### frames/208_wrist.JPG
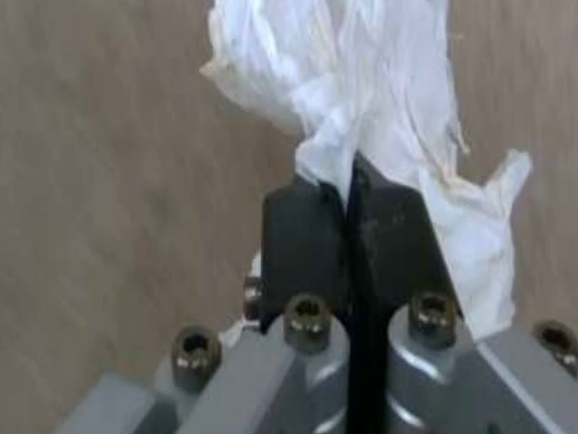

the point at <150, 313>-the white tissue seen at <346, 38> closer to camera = The white tissue seen at <346, 38>.
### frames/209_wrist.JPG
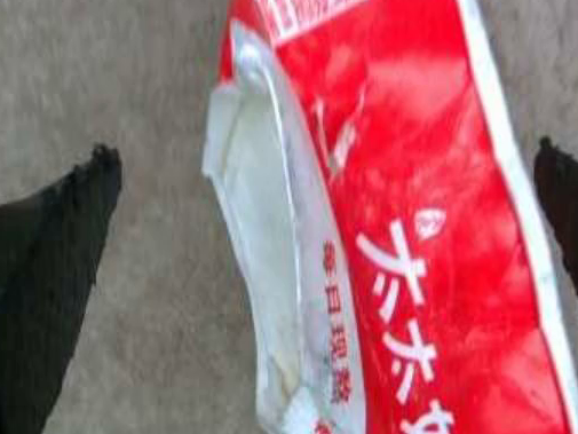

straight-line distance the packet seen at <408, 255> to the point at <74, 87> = 14.2 cm.
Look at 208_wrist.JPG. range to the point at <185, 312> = 15.6 cm.
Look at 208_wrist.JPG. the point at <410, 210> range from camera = 11.4 cm.
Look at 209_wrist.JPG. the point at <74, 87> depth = 22.4 cm.
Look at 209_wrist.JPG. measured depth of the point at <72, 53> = 22.5 cm.
